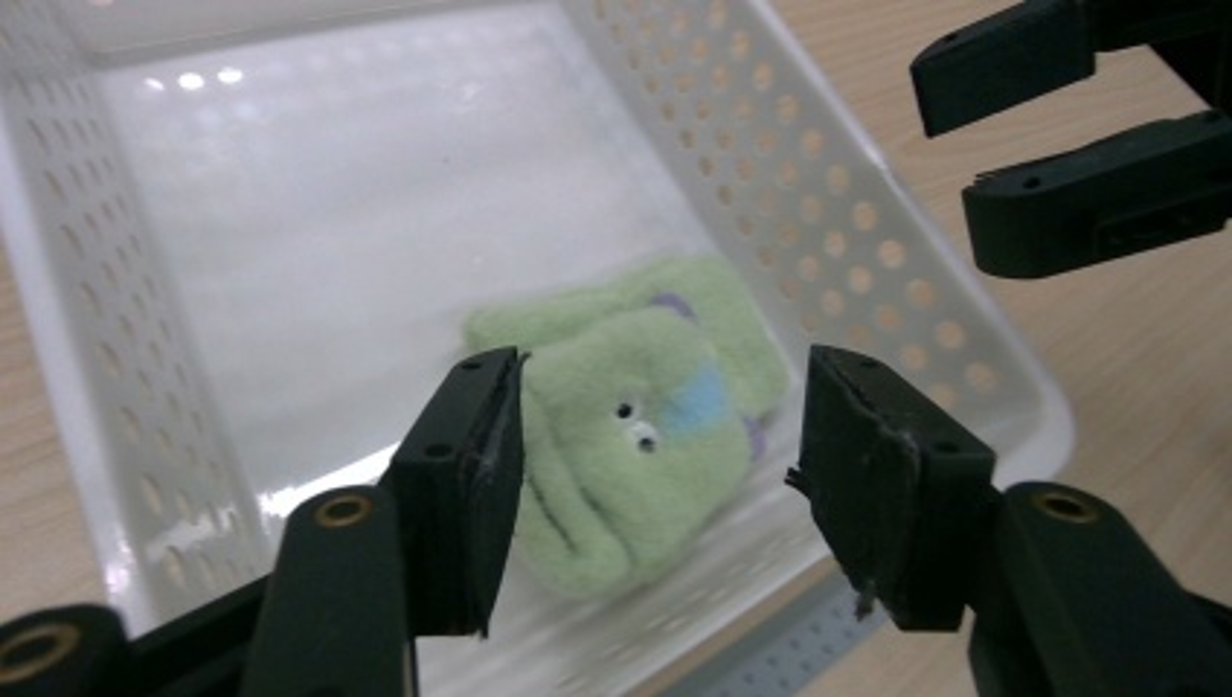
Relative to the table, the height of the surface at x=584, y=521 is 4.5 cm.
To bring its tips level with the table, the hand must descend 10.6 cm.
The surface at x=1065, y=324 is 0.0 cm above the table.
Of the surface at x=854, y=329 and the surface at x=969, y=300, the surface at x=854, y=329 is lower.
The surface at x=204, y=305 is 0.0 cm above the table.
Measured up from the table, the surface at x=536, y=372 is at 5.8 cm.
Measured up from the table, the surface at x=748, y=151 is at 4.3 cm.
